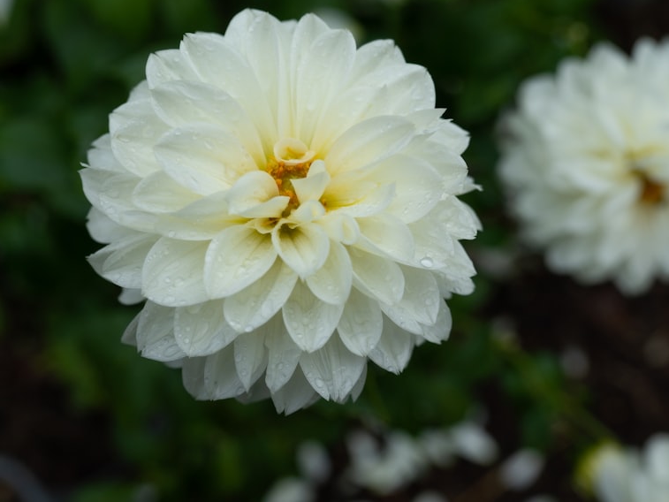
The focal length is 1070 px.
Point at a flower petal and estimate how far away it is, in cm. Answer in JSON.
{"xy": [203, 158], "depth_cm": 27.4}
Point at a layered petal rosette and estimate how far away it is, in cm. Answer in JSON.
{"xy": [283, 211], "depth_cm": 28.7}
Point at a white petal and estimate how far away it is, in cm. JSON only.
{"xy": [235, 78], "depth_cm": 28.0}
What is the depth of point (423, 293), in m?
0.274
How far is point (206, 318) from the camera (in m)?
0.277
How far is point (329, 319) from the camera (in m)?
0.270
